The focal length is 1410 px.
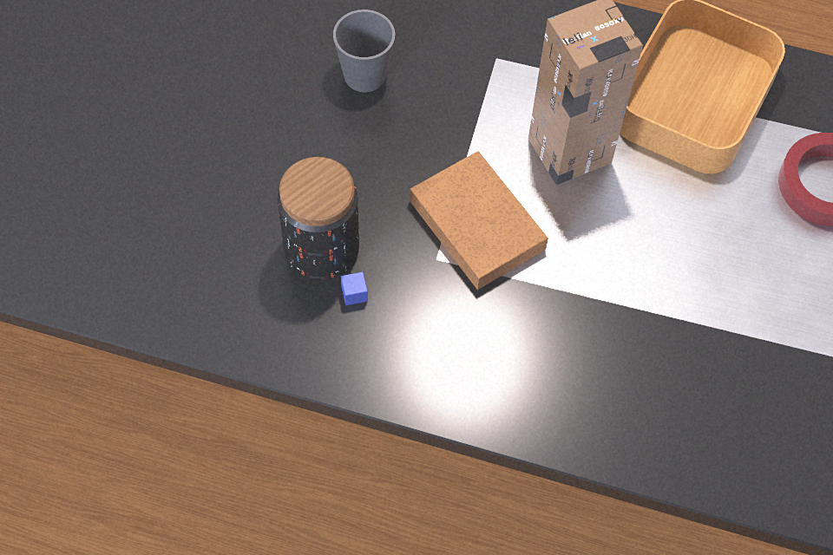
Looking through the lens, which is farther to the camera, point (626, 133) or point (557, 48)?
point (626, 133)

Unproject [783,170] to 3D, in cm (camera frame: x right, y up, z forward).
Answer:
(40.4, 11.8, 155.4)

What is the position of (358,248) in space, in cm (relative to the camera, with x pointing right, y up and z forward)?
(-6.2, 3.1, 151.3)

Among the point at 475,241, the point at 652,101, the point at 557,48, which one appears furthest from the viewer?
the point at 652,101

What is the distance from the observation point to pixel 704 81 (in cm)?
163.2

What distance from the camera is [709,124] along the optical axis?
5.266ft

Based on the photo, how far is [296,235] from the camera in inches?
56.24

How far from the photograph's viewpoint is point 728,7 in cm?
267.9

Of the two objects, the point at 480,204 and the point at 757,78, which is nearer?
the point at 480,204

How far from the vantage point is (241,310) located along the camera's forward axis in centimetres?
148.8

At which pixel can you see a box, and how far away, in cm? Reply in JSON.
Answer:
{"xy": [583, 88], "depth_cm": 141.0}

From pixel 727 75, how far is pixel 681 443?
0.464 metres

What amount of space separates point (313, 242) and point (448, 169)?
0.645ft

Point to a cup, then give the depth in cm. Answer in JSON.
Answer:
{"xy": [364, 42], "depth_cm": 161.7}

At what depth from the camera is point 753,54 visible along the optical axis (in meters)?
1.652

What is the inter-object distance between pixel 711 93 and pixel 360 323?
49.7cm

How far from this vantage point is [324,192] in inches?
55.49

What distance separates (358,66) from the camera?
1564mm

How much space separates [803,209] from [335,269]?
1.692 ft
